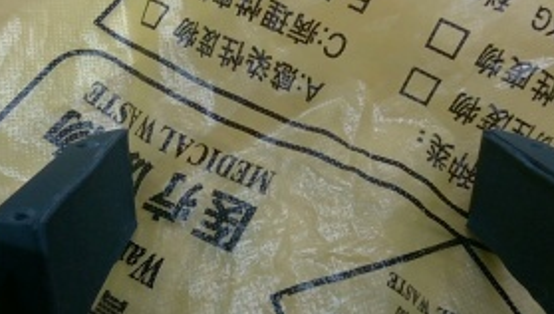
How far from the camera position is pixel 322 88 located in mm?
102

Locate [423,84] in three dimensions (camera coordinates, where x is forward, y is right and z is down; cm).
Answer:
(10.3, 3.5, -1.7)

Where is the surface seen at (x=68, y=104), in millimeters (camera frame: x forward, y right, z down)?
(99, -49, -12)

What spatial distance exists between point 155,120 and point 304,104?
0.115 ft

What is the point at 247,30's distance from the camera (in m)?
0.104

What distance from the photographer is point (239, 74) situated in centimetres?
10.3

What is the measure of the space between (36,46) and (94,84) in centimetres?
1.9

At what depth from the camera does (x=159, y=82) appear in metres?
0.104

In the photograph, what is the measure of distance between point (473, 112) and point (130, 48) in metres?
0.085

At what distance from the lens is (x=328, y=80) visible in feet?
0.335

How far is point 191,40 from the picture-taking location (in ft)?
0.350

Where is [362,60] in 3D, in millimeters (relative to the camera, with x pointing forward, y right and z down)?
(102, 20, -23)

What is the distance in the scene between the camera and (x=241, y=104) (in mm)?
102

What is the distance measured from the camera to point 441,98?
102 mm

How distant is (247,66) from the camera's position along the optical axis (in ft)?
0.338
